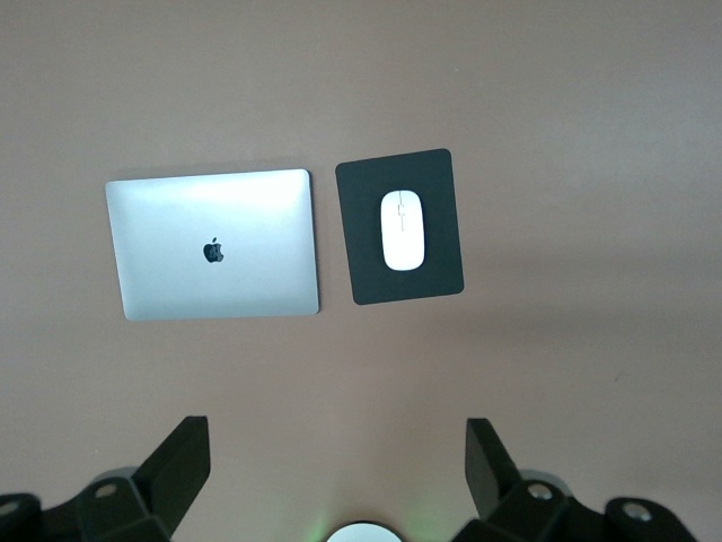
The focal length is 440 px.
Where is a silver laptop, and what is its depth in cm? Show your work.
Position in the image: (209, 245)
Edge pixels: (115, 253), (314, 241)
Size in pixels = sqrt((314 - 115)^2 + (253 - 241)^2) = 199 px
Physical size ≈ 30.4 cm
Depth = focal length * physical size / size in pixels = 440 * 30.4 / 199 = 67.2 cm
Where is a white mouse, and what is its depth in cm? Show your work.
Position in the image: (402, 217)
Edge pixels: (400, 191), (405, 270)
Size in pixels = sqrt((405 - 400)^2 + (270 - 191)^2) = 79 px
Physical size ≈ 11.1 cm
Depth = focal length * physical size / size in pixels = 440 * 11.1 / 79 = 61.8 cm
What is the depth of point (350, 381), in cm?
67.8
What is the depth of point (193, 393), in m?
0.694
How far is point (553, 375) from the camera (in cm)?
66.0
